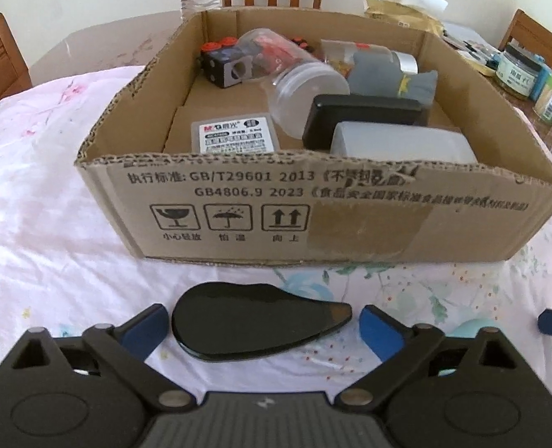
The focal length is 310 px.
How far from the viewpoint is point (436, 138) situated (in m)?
0.16

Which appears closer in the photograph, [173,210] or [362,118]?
[173,210]

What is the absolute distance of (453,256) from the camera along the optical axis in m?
0.16

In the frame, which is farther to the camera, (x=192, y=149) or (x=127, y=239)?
(x=192, y=149)

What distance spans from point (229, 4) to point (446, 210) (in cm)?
114.6

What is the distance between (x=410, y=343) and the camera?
0.269 ft

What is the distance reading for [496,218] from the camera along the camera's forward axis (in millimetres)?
129

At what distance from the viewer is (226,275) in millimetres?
162

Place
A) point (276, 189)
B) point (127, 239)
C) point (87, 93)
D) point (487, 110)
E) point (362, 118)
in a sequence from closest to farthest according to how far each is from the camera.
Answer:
point (276, 189)
point (127, 239)
point (362, 118)
point (487, 110)
point (87, 93)

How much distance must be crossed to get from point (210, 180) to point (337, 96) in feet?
0.29

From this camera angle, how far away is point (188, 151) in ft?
0.64

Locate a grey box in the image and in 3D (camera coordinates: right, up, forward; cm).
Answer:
[397, 143], at (6.5, 4.3, 15.1)

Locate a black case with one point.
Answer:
(365, 115)

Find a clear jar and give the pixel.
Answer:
(302, 94)

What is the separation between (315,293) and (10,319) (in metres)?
0.19

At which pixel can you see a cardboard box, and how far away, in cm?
[326,212], 12.8 cm

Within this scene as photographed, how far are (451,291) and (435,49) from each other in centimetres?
24.8

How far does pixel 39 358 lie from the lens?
0.07 m

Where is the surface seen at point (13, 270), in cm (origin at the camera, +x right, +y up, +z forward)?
(-17.6, -2.9, 14.9)

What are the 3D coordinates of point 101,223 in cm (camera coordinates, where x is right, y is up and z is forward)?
(-11.2, 0.1, 17.7)

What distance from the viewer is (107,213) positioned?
0.13 m
